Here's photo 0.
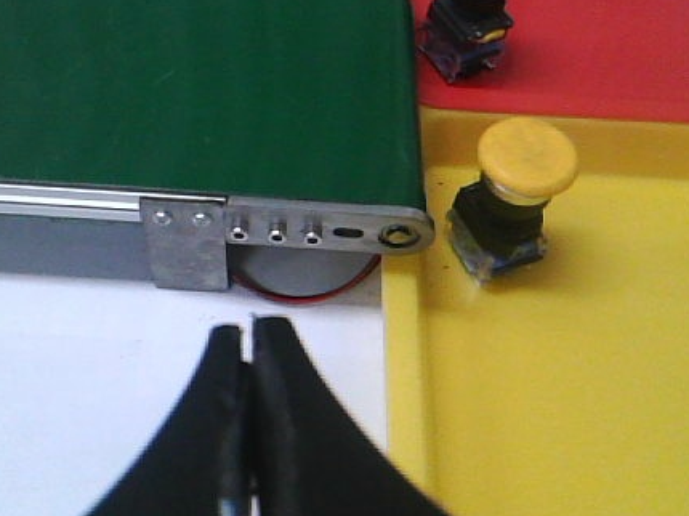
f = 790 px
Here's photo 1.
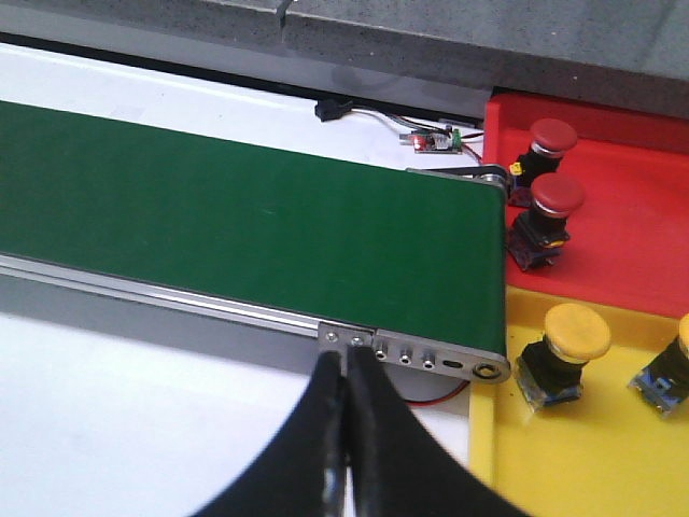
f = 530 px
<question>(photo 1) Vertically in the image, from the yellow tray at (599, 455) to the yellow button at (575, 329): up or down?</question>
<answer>up</answer>
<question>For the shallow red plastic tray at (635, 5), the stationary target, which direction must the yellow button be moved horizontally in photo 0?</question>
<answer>right</answer>
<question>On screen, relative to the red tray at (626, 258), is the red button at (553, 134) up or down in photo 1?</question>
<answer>up</answer>
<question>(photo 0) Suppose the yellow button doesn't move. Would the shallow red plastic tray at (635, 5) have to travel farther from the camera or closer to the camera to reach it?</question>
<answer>closer</answer>
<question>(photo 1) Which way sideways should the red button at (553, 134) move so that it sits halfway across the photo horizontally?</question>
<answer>left</answer>
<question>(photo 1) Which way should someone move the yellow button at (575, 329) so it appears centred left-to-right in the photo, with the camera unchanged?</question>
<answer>left</answer>
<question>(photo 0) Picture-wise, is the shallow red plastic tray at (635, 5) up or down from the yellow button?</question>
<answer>up</answer>
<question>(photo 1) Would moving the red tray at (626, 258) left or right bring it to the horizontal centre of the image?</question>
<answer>left</answer>
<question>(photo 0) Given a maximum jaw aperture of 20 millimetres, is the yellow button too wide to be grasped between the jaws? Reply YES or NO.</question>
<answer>YES</answer>
